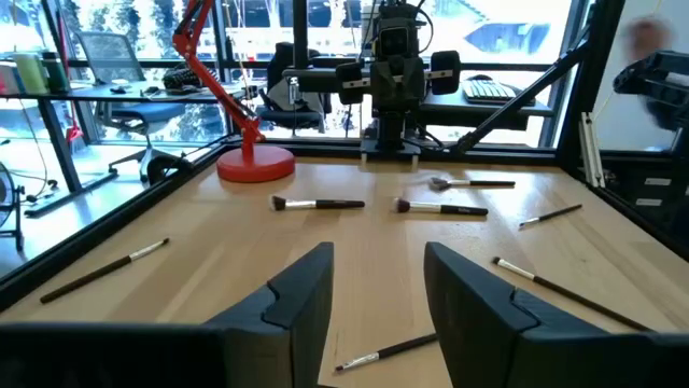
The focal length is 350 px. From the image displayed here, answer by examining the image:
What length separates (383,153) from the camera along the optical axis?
2.379 ft

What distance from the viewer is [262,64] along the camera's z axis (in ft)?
11.109

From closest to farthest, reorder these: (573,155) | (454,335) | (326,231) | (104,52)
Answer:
(454,335) → (326,231) → (573,155) → (104,52)

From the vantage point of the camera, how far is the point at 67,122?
3.449 m

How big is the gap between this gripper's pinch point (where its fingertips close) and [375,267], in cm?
28.4

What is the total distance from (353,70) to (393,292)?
37.1 centimetres

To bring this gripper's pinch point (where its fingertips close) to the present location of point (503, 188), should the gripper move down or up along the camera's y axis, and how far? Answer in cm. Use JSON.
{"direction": "up", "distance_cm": 3.5}

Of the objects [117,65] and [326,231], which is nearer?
[326,231]

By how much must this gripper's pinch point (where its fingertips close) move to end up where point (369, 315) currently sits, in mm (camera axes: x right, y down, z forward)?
(10, 89, 208)

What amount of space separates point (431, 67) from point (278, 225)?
0.341 metres

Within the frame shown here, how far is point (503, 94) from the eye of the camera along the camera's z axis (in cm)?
101.9

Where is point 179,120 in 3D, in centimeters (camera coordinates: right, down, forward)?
(-159.5, -73.0, 327.6)

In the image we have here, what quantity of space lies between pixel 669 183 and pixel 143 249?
3.039 ft

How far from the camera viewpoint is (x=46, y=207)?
2.512 metres

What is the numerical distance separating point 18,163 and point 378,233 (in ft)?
12.868

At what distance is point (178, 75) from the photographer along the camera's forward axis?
2.095 m

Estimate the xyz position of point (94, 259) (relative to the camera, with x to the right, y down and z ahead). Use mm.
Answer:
(-292, 71, 396)

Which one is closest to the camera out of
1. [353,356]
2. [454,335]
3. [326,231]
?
[454,335]

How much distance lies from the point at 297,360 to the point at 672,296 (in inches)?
17.40

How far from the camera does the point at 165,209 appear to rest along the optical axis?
517 millimetres

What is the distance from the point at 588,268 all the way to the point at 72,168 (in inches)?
135.84

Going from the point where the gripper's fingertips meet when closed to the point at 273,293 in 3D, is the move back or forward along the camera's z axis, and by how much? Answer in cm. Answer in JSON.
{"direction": "back", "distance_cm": 4.0}

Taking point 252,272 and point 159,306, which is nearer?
point 159,306

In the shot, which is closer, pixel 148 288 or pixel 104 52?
pixel 148 288

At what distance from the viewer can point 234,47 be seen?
339.9 cm

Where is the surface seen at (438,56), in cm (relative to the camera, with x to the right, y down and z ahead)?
(13.9, -21.5, 53.0)

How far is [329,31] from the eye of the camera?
3159 mm
